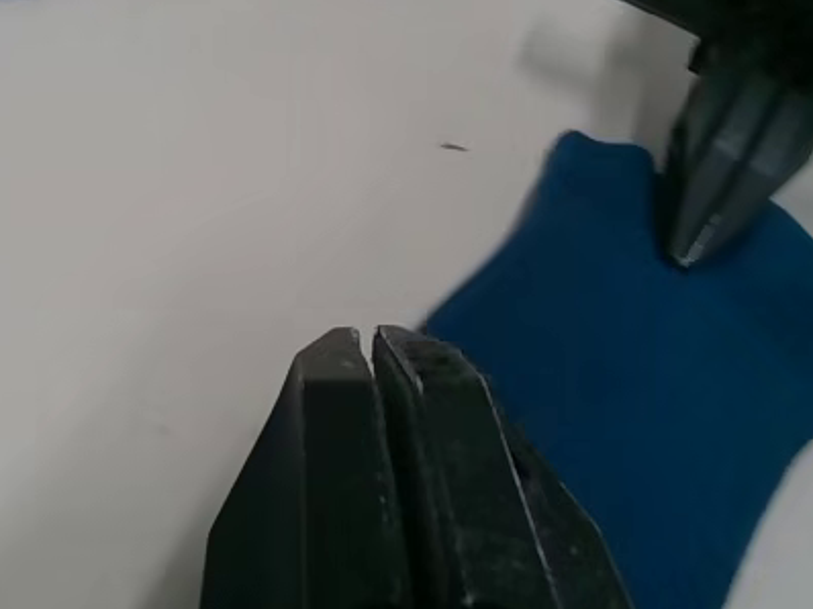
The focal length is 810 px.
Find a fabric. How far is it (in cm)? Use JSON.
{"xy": [666, 387], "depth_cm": 17.1}
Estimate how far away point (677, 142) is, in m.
0.211
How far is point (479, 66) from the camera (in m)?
0.253
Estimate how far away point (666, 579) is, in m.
0.140
